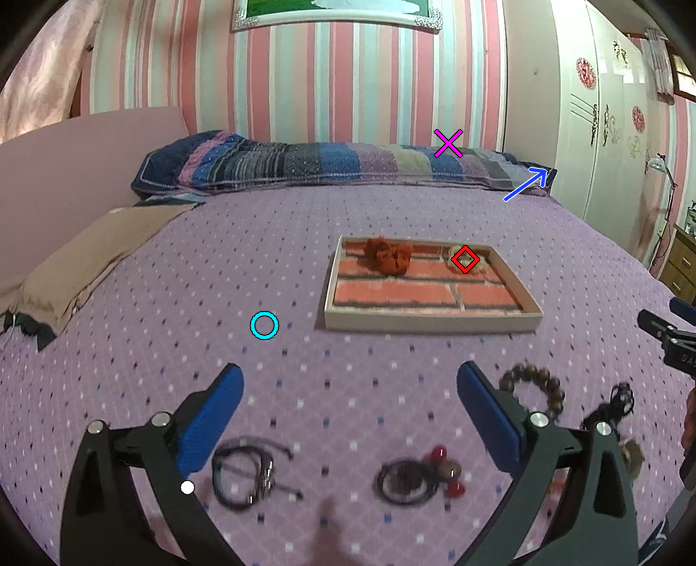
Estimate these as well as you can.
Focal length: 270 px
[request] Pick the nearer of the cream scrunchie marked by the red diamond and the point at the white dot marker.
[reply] The point at the white dot marker.
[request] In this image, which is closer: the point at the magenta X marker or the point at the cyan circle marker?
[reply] The point at the cyan circle marker.
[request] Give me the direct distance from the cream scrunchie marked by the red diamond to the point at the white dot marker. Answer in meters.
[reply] 0.55 m.
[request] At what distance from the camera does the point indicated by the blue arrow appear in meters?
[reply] 1.14 m.
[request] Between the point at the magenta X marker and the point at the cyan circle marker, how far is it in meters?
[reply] 1.79 m.
